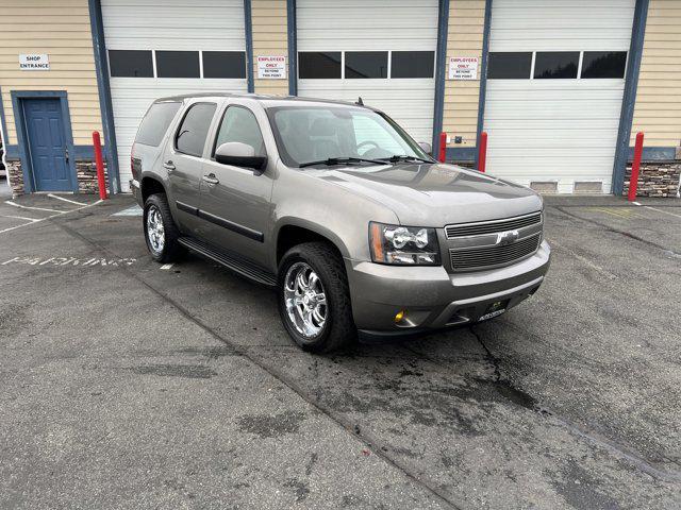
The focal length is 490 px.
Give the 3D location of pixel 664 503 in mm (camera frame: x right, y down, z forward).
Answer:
(1524, 1169, 2307)

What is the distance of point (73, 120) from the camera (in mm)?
11742

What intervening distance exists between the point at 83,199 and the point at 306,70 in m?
6.07

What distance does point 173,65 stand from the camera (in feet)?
38.4

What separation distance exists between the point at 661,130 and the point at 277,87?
928 centimetres

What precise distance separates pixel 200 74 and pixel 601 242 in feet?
30.9

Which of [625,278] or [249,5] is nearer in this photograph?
[625,278]

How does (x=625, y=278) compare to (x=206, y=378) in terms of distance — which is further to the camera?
(x=625, y=278)

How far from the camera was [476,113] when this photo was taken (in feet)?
38.4

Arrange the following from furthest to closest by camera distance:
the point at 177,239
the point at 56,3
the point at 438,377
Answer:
the point at 56,3
the point at 177,239
the point at 438,377

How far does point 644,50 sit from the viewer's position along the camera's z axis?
11.4 metres

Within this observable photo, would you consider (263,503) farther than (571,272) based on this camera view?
No

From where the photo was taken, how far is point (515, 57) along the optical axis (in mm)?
11711

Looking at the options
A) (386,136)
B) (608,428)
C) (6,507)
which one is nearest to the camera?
(6,507)

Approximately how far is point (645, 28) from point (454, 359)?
454 inches

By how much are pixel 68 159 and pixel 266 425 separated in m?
11.6

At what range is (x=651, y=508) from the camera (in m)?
2.27

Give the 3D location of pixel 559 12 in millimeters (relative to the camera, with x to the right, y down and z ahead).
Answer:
(5114, -5686, 11469)

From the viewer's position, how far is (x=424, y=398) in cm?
315

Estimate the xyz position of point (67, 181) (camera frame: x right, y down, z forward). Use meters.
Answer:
(-6.81, -1.85, 12.24)

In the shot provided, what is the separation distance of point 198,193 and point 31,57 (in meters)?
9.61

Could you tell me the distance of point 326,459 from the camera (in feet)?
8.43

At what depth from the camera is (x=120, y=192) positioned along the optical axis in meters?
12.2
